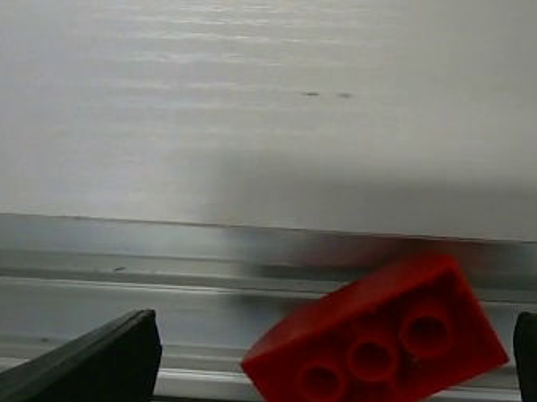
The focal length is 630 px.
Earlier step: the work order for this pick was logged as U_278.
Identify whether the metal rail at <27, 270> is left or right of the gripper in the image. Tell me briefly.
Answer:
My answer: left.
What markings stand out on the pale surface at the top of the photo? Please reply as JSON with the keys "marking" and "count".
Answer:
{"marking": "small dark specks", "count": 2}
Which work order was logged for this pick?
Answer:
U_278
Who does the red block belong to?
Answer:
I can't tell from the photo who owns the red block.
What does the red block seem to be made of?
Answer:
Plastic, by the look of it
